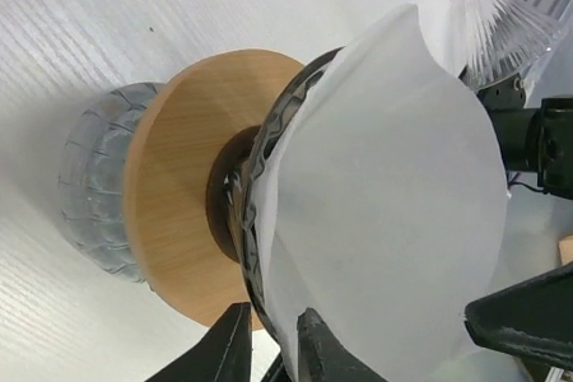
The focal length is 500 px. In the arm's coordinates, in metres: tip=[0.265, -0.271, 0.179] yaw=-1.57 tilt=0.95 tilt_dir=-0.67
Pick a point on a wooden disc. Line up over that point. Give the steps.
Wooden disc: pixel (224, 96)
Going straight down, the gripper lands at: (178, 287)
Gap right in the image ~ 0.023 m
Gap up in the image ~ 0.072 m
Image right, in the arm's axes = (cos(yaw), sin(yaw)) = (cos(-1.57), sin(-1.57)) = (0.001, -1.000)
Image up, in the arm's axes = (-sin(yaw), cos(yaw)) = (1.000, 0.001)
Move = gap right * image right + gap up * image up = 0.023 * (0.001, -1.000) + 0.072 * (1.000, 0.001) = (0.072, -0.023) m
New position = tip + move = (0.265, -0.271) + (0.072, -0.023) = (0.337, -0.294) m
Length of the move = sqrt(0.072**2 + (-0.023)**2) = 0.076 m
Lined up before the move (within 0.02 m)? 0.076 >= 0.02, so no
